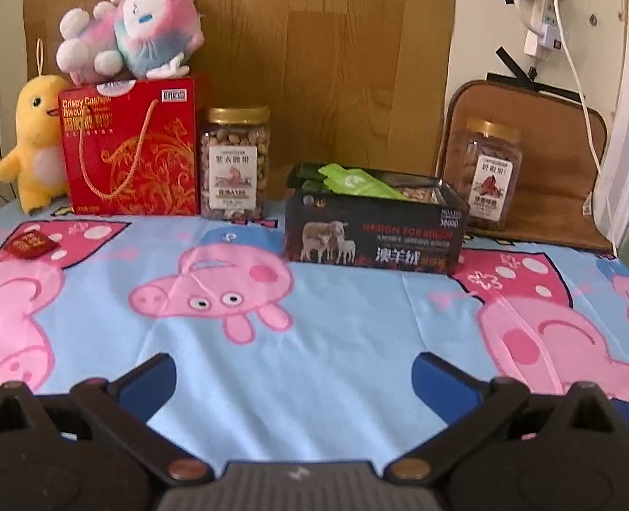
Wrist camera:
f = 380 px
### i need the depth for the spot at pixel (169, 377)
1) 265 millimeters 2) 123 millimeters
2

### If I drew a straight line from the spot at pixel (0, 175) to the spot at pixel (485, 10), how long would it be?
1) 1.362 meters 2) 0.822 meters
2

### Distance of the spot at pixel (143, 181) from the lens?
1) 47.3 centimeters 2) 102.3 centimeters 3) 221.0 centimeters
1

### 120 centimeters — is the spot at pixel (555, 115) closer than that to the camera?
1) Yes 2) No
1

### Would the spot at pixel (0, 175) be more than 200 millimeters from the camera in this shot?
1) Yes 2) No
1

